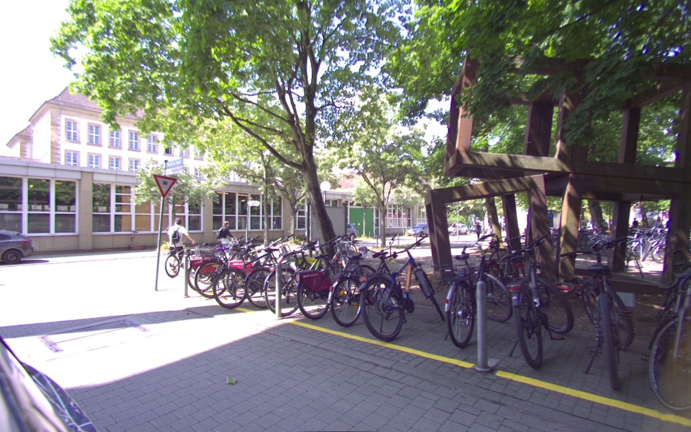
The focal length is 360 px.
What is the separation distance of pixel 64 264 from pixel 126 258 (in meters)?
3.00

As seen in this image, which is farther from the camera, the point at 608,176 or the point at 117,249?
the point at 117,249

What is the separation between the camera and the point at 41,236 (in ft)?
64.8

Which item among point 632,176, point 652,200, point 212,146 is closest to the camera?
point 632,176

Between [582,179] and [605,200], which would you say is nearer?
[582,179]

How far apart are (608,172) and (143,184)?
20518mm

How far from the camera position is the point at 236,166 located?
15096mm

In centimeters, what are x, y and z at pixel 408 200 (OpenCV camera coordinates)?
(808, -167, 4223)

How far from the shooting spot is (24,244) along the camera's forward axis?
53.1 feet

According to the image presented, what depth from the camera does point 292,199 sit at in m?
28.6

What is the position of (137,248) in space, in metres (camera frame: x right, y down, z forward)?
(-13.11, 2.13, 23.25)

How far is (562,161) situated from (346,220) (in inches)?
329

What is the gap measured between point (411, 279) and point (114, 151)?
61.6 meters

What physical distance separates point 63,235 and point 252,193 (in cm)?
1282

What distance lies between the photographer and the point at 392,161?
21560 millimetres

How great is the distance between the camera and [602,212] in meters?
22.7

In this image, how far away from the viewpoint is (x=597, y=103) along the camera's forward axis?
154 inches

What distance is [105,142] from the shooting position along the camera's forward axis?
56.1m

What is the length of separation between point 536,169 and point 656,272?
6.88m

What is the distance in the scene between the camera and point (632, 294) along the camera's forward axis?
675 cm

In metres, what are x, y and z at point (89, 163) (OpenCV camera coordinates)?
(-38.07, -7.55, 54.41)

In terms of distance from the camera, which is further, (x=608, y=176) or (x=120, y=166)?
(x=120, y=166)

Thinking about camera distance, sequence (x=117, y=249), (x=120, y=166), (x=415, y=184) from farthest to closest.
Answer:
(x=120, y=166) > (x=117, y=249) > (x=415, y=184)
